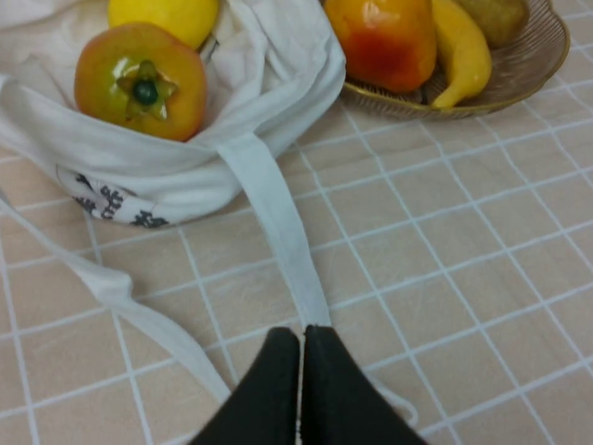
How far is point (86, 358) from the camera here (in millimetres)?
281

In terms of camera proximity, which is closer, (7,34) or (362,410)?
(362,410)

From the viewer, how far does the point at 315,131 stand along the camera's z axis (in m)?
0.39

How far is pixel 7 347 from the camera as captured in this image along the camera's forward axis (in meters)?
0.28

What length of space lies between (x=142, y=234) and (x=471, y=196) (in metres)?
0.22

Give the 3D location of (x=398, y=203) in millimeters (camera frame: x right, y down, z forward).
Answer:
(67, -13, 367)

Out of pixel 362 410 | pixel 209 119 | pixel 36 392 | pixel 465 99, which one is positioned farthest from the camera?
pixel 465 99

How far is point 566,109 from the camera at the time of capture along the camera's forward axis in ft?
1.46

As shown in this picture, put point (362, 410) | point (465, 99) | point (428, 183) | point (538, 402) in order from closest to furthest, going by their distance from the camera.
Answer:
1. point (362, 410)
2. point (538, 402)
3. point (428, 183)
4. point (465, 99)

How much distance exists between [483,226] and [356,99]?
122mm

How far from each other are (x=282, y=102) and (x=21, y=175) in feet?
0.54

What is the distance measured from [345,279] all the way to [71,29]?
25.1 centimetres

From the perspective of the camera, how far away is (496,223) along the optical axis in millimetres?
369

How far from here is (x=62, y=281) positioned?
0.30m

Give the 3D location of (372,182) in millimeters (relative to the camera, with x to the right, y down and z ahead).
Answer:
(51, -27, 374)

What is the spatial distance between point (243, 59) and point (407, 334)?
0.667 feet

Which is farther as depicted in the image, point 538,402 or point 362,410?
point 538,402

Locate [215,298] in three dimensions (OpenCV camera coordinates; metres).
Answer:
(-0.045, 0.042, 0.310)

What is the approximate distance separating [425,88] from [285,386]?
364mm

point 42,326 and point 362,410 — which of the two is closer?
point 362,410

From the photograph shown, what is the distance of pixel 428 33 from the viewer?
38.7 centimetres

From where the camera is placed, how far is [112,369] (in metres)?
0.28

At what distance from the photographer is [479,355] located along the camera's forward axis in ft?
1.03
